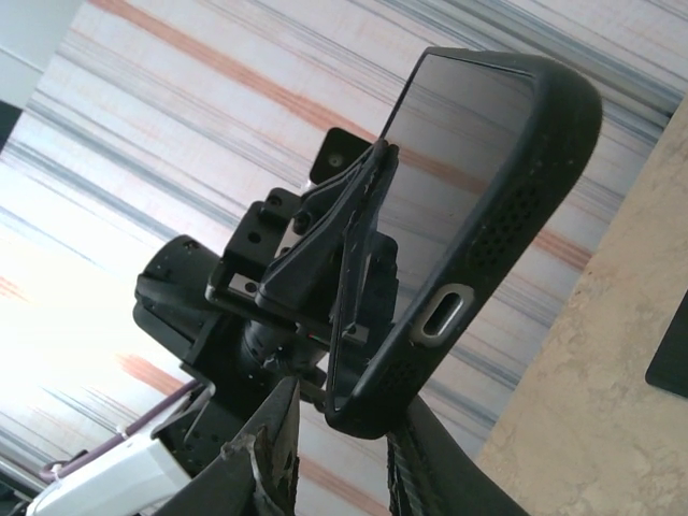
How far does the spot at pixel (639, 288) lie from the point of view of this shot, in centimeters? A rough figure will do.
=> 47 centimeters
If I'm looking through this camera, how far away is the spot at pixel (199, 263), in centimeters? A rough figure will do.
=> 29 centimeters
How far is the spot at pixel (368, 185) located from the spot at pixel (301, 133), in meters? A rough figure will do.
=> 0.58 meters
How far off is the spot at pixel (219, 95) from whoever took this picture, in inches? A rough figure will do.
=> 28 inches
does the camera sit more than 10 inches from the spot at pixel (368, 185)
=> No
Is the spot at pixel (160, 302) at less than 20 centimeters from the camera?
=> No
